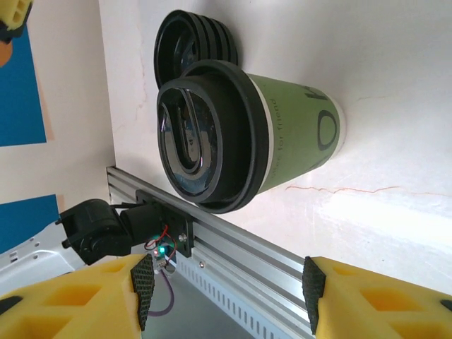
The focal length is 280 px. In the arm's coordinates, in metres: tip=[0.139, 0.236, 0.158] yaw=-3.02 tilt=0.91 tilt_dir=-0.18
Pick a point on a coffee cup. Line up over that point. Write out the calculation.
Coffee cup: pixel (282, 135)
Where the gripper would land: (399, 188)
Gap right in the picture ≈ -0.030 m
Gap up in the picture ≈ 0.039 m
Picture right, in the arm's axes = (cos(yaw), sin(yaw)) = (cos(-3.02), sin(-3.02)) = (-0.993, -0.121)
Picture up, in the arm's axes = (-sin(yaw), cos(yaw)) = (0.121, -0.993)
Move = gap right × picture right + gap up × picture up = -0.030 × (-0.993, -0.121) + 0.039 × (0.121, -0.993) = (0.035, -0.035) m
Target = tip + move = (0.139, 0.236) + (0.035, -0.035) = (0.174, 0.201) m
Length of the move = √(0.035² + (-0.035)²) = 0.049 m
Lined up before moving (within 0.02 m)? 0.049 ≥ 0.02, so no
